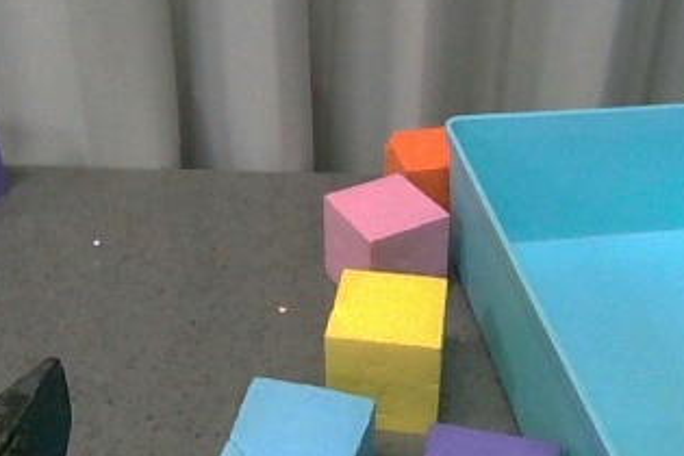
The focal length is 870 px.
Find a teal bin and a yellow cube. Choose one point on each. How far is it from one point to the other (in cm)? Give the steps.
Teal bin: at (654, 255), depth ≈ 61.1 cm
Yellow cube: at (385, 335), depth ≈ 44.1 cm
Gap in the image plane ≈ 20.2 cm
Depth gap = 61.1 - 44.1 = 17.0 cm
Straight-line distance = √(gap in the image plane² + depth gap²) = √(20.2² + 17.0²) = 26.4 cm
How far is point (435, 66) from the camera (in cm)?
68.6
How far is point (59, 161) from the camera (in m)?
0.740
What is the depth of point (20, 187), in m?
0.699
